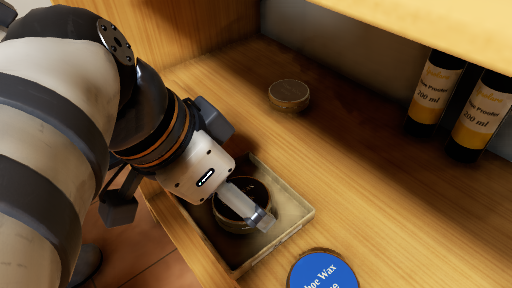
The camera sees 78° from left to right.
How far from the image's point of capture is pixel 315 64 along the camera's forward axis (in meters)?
0.653

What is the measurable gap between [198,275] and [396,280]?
1.514 ft

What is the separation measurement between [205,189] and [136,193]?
81.6 centimetres

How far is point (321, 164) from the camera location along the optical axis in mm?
455

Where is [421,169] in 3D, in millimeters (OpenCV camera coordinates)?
(231, 36, 441)

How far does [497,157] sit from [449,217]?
0.479 ft

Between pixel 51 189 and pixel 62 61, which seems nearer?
pixel 51 189

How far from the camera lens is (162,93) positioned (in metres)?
0.210

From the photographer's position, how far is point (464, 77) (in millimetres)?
444

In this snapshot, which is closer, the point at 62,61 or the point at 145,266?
the point at 62,61

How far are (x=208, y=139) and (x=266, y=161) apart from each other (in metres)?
0.233

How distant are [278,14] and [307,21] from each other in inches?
3.46

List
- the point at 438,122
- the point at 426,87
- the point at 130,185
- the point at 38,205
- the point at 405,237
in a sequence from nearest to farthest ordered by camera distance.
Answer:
1. the point at 38,205
2. the point at 130,185
3. the point at 405,237
4. the point at 426,87
5. the point at 438,122

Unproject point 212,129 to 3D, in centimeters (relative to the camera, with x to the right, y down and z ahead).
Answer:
(-3.7, -1.2, 26.6)

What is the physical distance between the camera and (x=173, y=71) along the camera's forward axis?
0.654 m

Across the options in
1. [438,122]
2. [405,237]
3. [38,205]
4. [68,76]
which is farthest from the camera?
[438,122]

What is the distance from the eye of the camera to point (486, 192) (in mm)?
410

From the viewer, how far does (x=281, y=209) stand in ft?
1.309

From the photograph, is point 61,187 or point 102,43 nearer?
point 61,187

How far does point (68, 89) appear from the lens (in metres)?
0.123

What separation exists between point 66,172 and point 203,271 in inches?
25.26

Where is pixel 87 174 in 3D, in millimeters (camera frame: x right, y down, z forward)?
(-64, 12, 119)

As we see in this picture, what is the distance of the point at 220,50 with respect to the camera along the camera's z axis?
712mm
